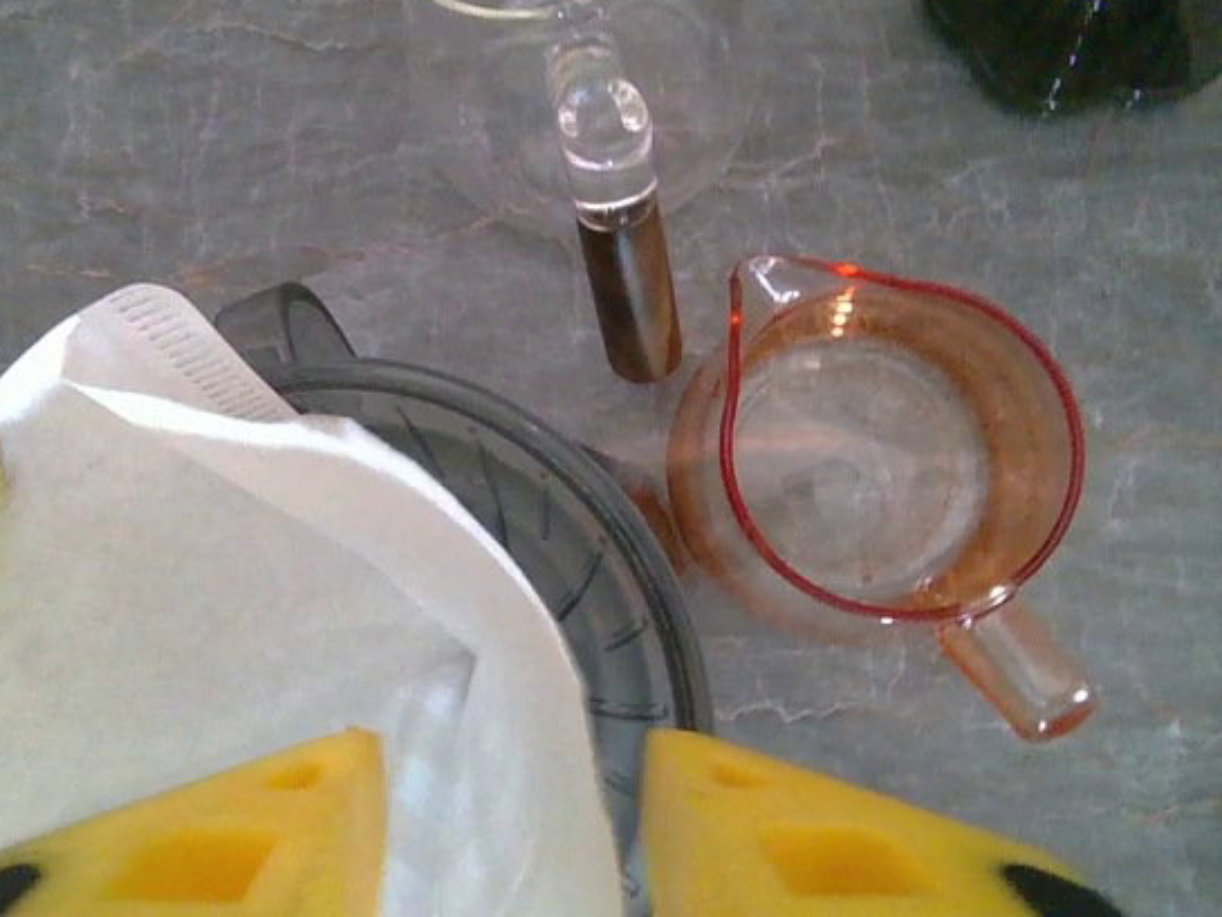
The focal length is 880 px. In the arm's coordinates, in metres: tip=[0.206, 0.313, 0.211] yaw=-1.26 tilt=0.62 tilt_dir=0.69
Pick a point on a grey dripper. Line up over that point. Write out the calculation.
Grey dripper: at (572, 541)
Where the gripper would land: (584, 705)
Gap right in the image ≈ -0.001 m
Gap up in the image ≈ 0.024 m
Image right, in the arm's axes = (cos(yaw), sin(yaw)) = (cos(-1.26), sin(-1.26)) = (0.306, -0.952)
Image up, in the arm's axes = (-sin(yaw), cos(yaw)) = (0.952, 0.306)
Move = gap right × image right + gap up × image up = -0.001 × (0.306, -0.952) + 0.024 × (0.952, 0.306) = (0.023, 0.008) m
New position = tip + move = (0.206, 0.313) + (0.023, 0.008) = (0.229, 0.321) m
Length of the move = √(0.023² + 0.008²) = 0.024 m
Lined up already (within 0.02 m)? 0.024 ≥ 0.02, so no
